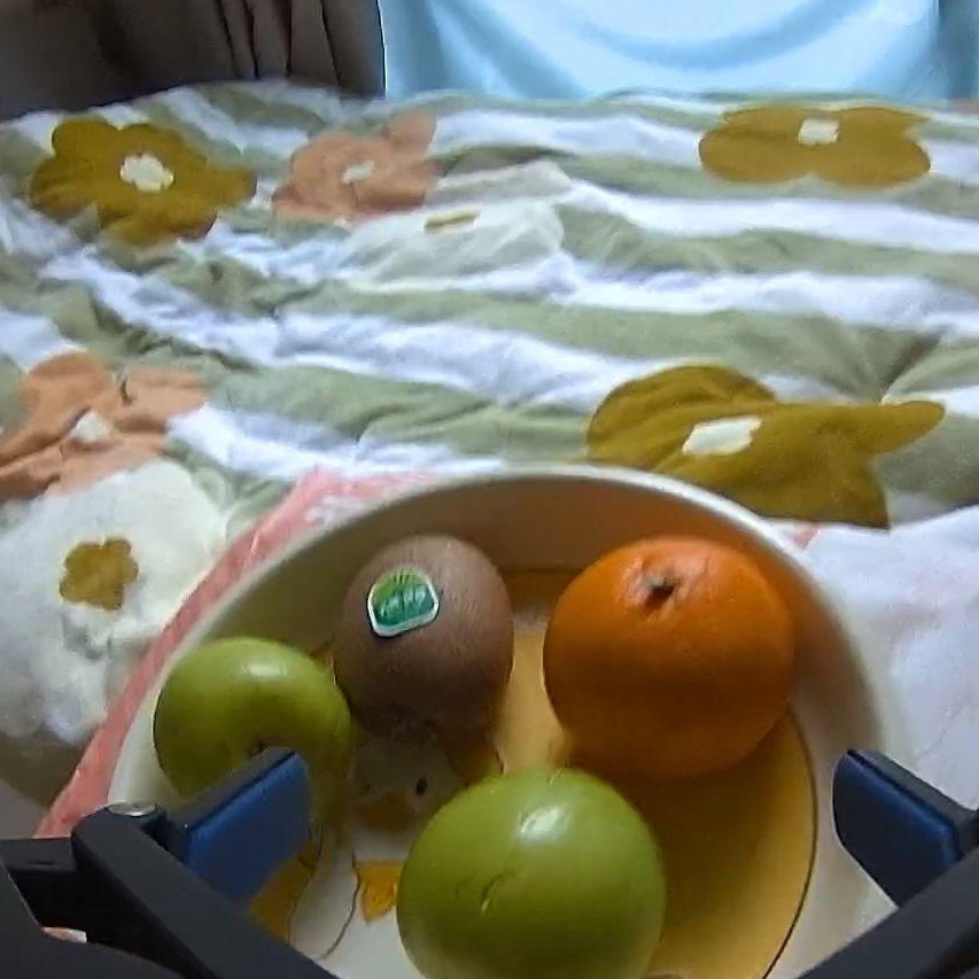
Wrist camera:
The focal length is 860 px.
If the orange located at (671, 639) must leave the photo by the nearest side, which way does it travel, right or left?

Right.

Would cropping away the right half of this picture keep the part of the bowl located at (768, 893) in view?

No.

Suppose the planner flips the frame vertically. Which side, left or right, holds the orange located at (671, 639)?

Right.

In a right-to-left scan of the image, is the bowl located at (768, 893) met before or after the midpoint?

Before.

